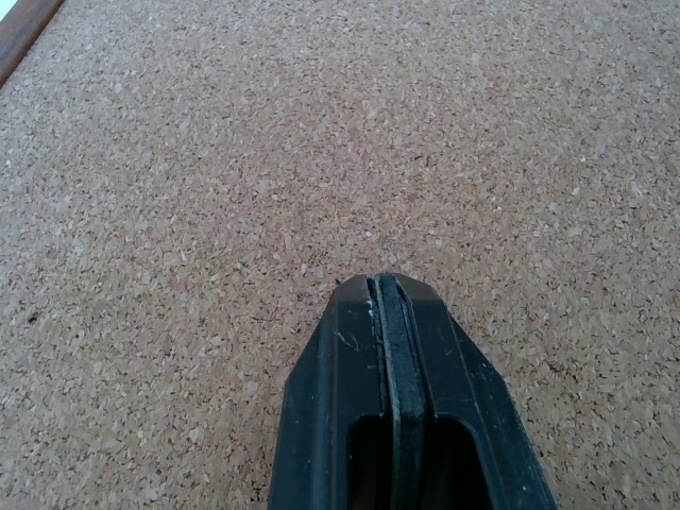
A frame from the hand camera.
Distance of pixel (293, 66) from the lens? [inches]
I'd estimate 5.9in.
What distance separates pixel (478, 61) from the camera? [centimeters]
It's about 14.5cm away.
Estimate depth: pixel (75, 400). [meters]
About 0.100m from the camera.
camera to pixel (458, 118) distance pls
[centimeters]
It's about 13.3cm away.
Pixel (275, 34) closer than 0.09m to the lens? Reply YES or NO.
NO
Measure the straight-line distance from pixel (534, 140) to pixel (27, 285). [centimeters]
About 15.4cm.
